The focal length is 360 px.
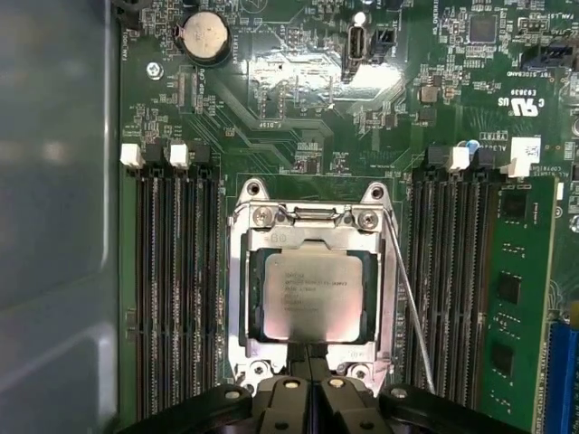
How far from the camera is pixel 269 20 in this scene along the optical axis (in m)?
0.160

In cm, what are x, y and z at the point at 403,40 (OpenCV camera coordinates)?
(5.2, -8.1, 15.9)

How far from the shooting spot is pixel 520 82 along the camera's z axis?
0.159 m

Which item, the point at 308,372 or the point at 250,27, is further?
the point at 250,27

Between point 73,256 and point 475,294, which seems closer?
point 73,256

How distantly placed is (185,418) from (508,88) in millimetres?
180

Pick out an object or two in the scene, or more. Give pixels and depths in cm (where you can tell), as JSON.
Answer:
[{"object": "coin battery", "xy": [204, 36], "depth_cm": 15.5}, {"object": "green memory card", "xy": [512, 316], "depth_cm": 14.3}, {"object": "cpu cover", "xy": [312, 237], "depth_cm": 15.7}, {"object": "thin wire locking lever", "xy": [412, 306]}]

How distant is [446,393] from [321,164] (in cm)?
12.1

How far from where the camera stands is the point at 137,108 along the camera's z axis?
6.40 inches

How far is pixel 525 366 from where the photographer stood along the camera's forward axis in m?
0.137

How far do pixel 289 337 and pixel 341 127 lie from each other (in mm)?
97

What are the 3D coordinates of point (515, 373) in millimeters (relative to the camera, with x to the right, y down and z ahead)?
(90, 61, 141)

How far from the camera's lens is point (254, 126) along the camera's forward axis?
16.2 cm

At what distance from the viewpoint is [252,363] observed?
6.41 inches

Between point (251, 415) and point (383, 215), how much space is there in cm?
9.6

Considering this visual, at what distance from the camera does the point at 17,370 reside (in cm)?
11.1

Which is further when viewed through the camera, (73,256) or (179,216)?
(179,216)

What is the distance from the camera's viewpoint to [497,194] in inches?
6.01
